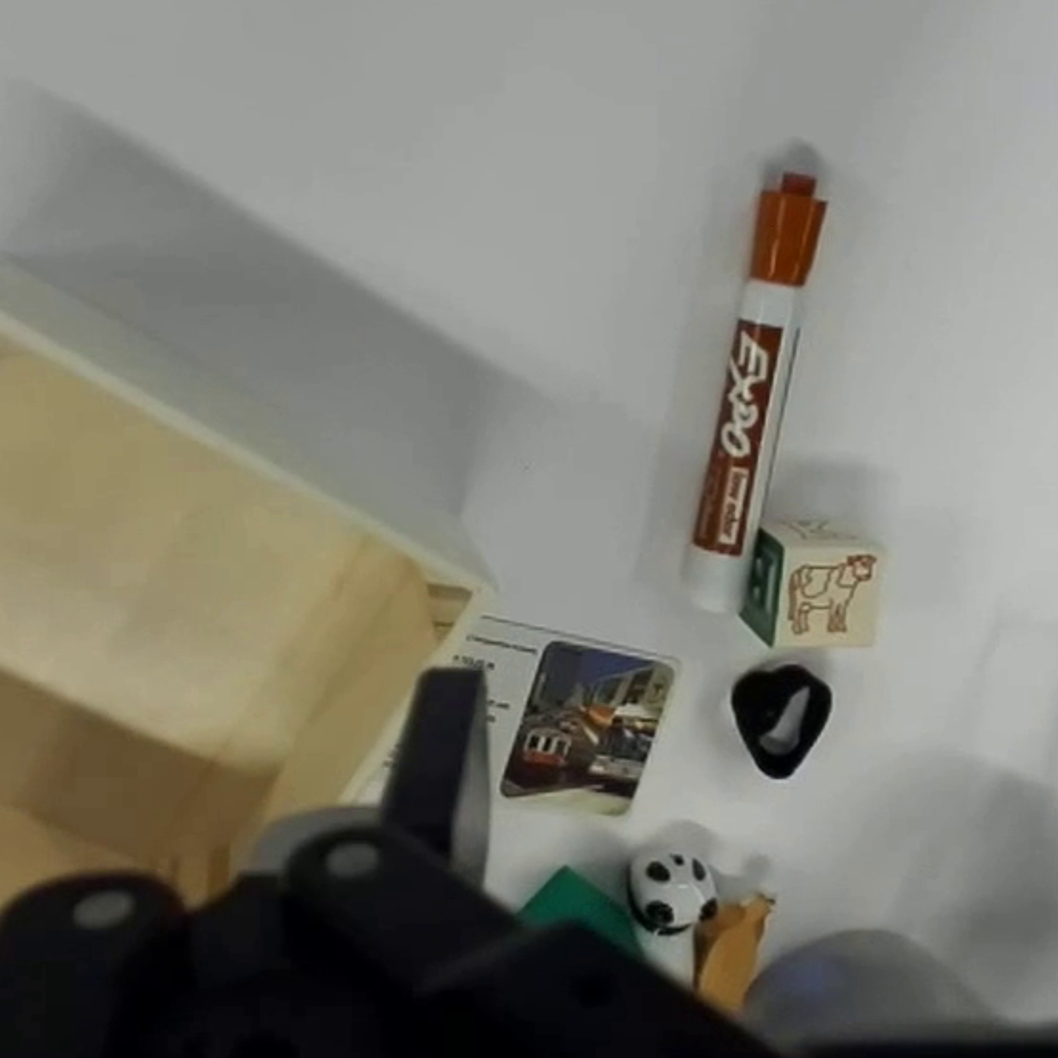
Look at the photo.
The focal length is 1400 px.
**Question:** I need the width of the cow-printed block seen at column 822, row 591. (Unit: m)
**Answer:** 0.036 m

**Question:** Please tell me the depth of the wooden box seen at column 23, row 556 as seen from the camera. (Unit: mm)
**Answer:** 357 mm

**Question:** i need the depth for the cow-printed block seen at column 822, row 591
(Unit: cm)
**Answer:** 38.6 cm

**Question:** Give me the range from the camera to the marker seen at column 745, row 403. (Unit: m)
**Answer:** 0.377 m

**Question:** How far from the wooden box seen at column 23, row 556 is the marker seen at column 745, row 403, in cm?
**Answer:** 19.1 cm

